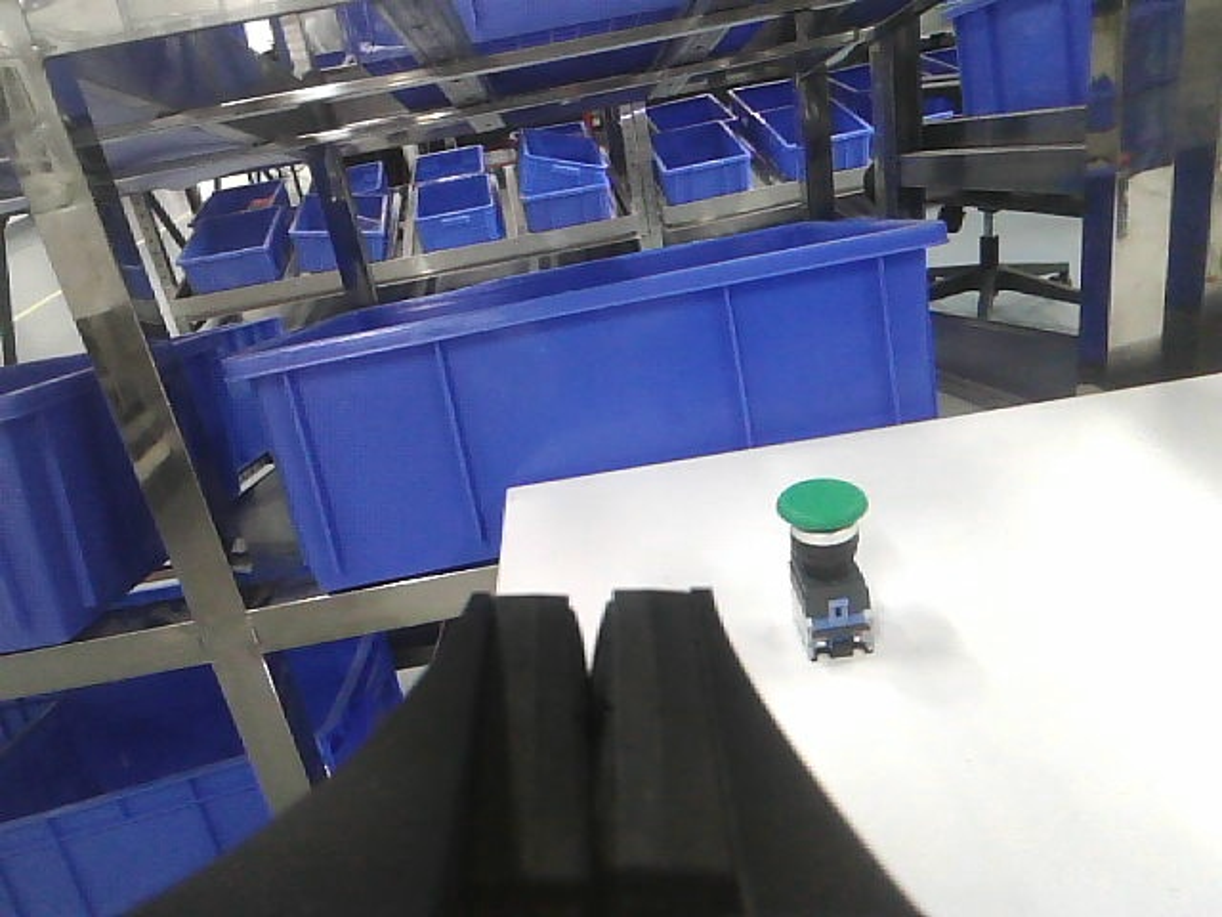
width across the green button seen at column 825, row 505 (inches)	1.4
